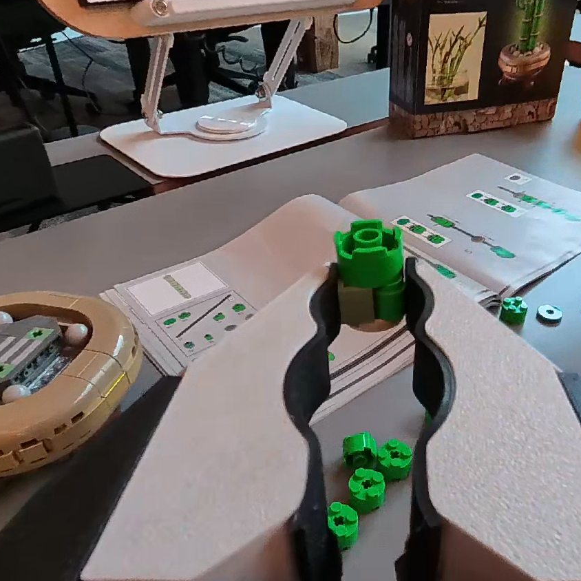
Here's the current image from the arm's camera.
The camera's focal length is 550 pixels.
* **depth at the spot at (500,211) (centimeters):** 45
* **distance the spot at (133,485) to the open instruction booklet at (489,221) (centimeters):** 41
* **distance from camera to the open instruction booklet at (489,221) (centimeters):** 44
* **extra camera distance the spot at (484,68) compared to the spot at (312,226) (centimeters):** 16
